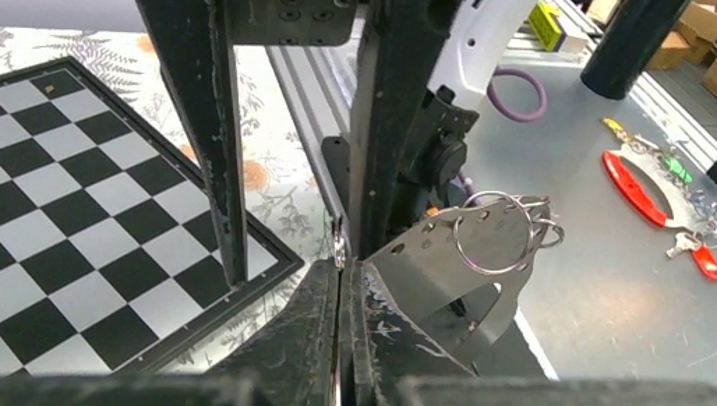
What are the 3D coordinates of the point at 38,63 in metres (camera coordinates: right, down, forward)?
(-0.297, -0.129, 0.550)

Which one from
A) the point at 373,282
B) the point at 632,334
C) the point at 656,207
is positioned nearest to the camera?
the point at 373,282

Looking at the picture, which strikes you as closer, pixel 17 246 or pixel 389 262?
pixel 389 262

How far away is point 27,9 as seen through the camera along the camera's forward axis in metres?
0.629

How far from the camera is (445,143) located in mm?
439

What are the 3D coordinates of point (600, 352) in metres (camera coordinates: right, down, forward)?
(0.202, 0.125, 0.502)

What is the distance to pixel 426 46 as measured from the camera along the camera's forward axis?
0.459ft

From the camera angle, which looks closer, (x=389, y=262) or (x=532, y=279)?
(x=389, y=262)

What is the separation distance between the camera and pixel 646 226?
2.100 ft

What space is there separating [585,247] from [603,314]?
82 mm

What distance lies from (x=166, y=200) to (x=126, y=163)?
0.169 feet

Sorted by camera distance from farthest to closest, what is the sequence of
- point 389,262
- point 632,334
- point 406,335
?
point 632,334, point 389,262, point 406,335

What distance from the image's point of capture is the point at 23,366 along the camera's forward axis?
354mm

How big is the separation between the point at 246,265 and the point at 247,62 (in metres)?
0.540

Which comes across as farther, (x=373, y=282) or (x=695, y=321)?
(x=695, y=321)

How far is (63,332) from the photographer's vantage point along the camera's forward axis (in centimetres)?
37.5

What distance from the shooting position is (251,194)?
0.528 m

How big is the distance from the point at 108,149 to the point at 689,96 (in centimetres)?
299.1

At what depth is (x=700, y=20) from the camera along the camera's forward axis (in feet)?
10.129

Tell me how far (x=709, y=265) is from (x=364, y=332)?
0.634m

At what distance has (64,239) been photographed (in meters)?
0.423

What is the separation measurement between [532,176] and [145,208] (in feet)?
1.321

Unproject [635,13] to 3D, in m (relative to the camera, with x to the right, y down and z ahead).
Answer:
(0.352, -0.241, 0.758)
